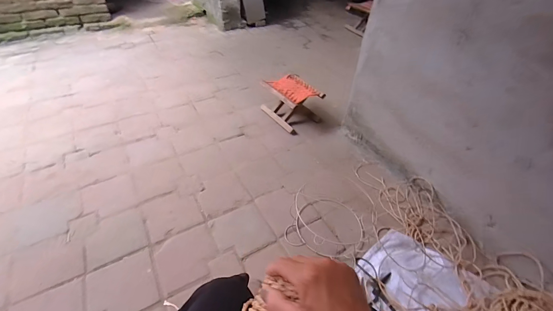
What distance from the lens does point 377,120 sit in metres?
1.229

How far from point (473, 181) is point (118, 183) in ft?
4.598

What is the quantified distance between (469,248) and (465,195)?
0.199 m

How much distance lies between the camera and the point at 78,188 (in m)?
1.139

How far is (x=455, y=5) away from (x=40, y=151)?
1.805 metres

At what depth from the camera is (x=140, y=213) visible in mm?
1041

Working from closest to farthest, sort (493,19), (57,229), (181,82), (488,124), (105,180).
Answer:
(493,19) < (488,124) < (57,229) < (105,180) < (181,82)

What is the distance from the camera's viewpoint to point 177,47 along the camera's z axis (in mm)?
2262

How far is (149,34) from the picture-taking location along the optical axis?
2.458 meters

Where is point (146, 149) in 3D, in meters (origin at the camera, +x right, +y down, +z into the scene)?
(-0.636, -0.030, 1.313)

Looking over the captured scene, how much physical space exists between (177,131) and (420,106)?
1.154m

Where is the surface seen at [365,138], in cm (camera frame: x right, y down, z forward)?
(44.8, -8.8, 134.9)

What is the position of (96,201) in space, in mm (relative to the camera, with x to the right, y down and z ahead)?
(-733, 187, 1092)

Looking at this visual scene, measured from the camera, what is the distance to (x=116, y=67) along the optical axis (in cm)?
196.9

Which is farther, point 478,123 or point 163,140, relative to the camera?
point 163,140

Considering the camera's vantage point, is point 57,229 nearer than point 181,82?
Yes

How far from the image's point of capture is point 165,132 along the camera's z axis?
1410 millimetres

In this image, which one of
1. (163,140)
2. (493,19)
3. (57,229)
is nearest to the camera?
(493,19)

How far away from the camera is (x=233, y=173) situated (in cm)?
122.5

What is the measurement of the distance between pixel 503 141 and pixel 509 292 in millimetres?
506

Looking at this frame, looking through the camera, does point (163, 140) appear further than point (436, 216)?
Yes

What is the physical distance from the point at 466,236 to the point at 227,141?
1.124m

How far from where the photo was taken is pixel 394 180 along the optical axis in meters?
1.241
